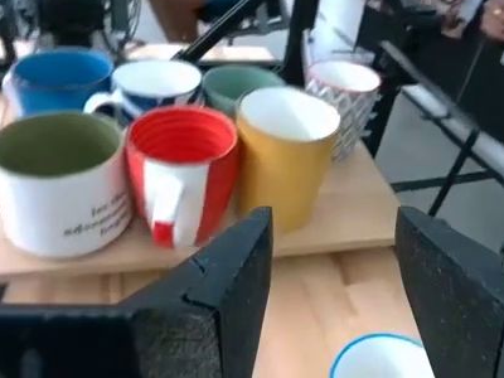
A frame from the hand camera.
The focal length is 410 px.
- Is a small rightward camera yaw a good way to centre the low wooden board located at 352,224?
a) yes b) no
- a)
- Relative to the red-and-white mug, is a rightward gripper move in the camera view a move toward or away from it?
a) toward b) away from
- b)
